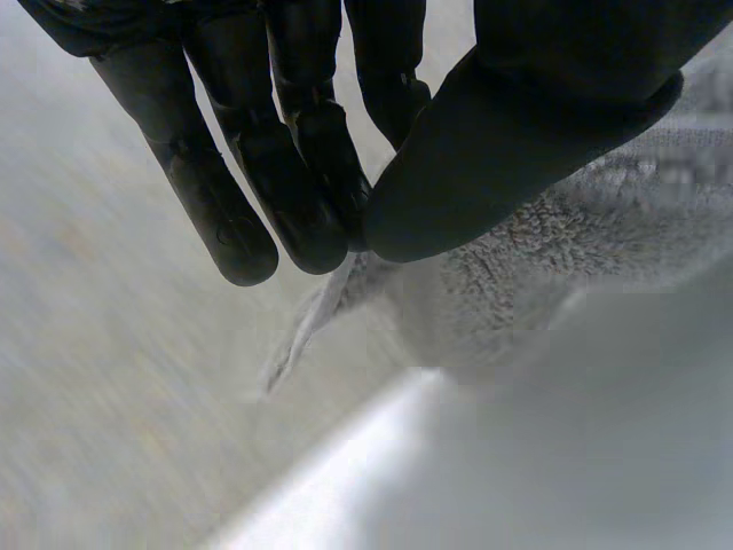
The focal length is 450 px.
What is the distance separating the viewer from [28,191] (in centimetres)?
53.0

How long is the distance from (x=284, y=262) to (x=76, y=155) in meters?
0.286

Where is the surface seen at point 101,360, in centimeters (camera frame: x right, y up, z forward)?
(-31.7, -9.7, 53.2)

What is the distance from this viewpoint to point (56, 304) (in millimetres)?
525

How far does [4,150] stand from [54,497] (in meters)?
0.407

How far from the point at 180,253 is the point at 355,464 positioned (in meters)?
0.337

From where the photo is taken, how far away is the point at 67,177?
544 mm

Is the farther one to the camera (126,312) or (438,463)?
(126,312)

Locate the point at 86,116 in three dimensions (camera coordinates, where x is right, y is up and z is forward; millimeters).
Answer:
(-352, 204, 558)

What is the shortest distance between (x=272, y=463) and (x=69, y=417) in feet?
0.795

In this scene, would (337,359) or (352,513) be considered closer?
(352,513)

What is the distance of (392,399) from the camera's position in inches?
24.09

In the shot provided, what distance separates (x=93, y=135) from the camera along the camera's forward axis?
1.830 feet

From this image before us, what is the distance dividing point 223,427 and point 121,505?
0.138m

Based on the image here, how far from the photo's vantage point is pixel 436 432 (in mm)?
445

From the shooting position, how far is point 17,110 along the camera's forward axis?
0.536 m

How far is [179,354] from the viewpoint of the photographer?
55.9cm

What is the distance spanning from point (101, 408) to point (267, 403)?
0.193m

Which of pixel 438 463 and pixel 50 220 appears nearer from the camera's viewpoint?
pixel 438 463

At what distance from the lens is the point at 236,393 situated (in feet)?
1.880

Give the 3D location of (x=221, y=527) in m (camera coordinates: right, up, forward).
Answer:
(-0.179, -0.306, 0.547)
